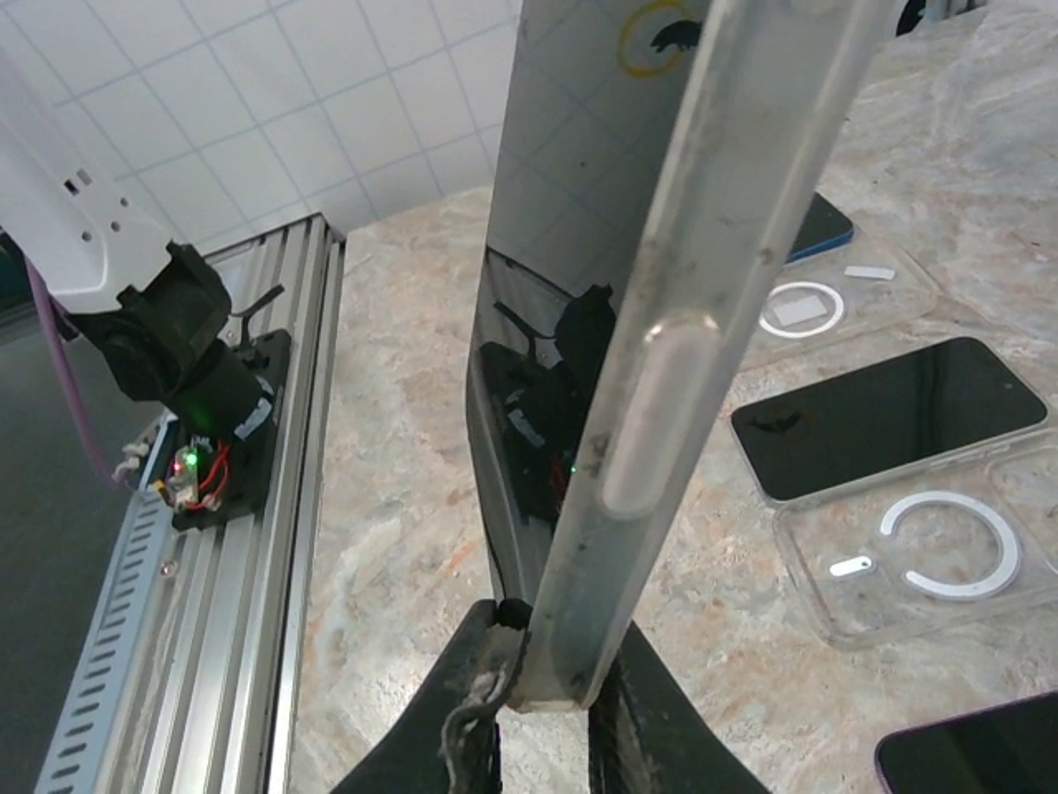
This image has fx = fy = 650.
At its longest, the black phone measures roughly 5.8in.
The distance between the lens and the black phone is 13.7in.
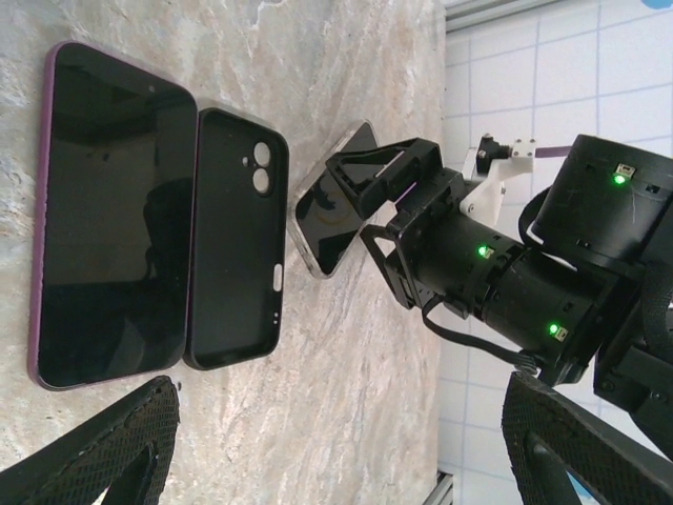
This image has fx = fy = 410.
At its longest, the empty black phone case measures roughly 6.0in.
The distance between the lens and the empty black phone case is 10.2in.
